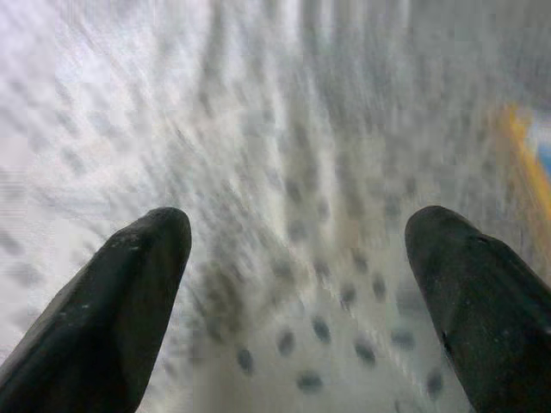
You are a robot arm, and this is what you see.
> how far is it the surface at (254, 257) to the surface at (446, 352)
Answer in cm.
Around 7.1 cm
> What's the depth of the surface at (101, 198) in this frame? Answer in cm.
Around 13.9 cm
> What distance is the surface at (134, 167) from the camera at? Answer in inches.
Around 5.9 in
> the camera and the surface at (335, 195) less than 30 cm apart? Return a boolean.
True
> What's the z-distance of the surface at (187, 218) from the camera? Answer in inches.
Around 4.2 in
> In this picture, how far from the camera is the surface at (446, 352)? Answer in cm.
Around 8.0 cm
